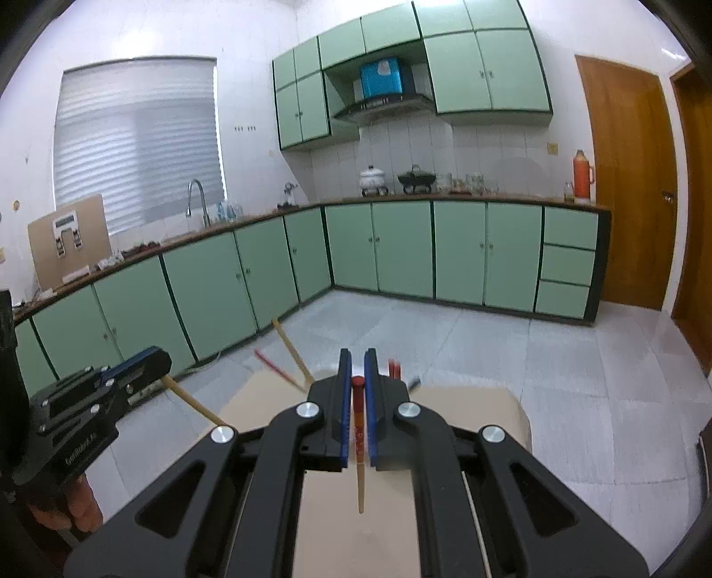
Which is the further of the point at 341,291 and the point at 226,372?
the point at 341,291

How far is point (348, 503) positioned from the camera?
0.979 feet

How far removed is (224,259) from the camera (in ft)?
4.92

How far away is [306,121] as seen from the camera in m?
2.04

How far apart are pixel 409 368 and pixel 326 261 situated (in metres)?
1.30

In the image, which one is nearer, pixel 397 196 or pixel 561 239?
pixel 561 239

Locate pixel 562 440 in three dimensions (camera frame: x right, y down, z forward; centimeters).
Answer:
(80.7, 58.8, 72.0)

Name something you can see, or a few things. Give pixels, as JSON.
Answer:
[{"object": "red-topped chopstick", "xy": [358, 440]}]

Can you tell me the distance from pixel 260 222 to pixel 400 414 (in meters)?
1.81

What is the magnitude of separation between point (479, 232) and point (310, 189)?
1.86 metres

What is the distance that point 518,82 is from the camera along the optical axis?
1082 mm

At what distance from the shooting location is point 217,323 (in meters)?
1.51

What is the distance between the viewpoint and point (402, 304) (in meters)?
2.04

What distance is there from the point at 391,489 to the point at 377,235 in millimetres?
1838

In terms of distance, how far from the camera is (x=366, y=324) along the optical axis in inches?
71.49

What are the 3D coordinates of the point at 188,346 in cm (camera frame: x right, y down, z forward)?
(-100.0, 32.9, 137.6)

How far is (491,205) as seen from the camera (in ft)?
4.79

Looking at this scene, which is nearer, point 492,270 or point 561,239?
point 561,239
